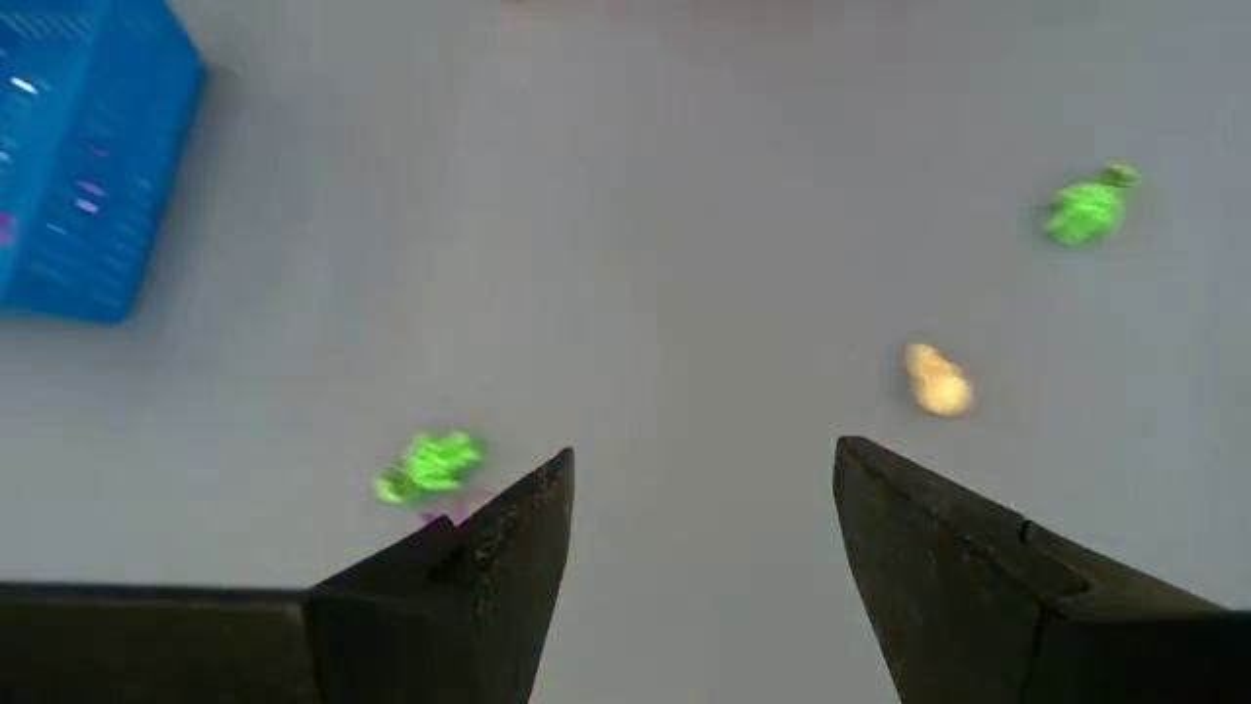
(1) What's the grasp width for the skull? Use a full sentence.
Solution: The true width of the skull is 1.7 cm.
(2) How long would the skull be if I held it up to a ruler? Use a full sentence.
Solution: From one end to the other, the skull is roughly 2.7 cm.
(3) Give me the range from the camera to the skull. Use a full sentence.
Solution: From the viewpoint of this photo, the skull is 21.1 cm away.
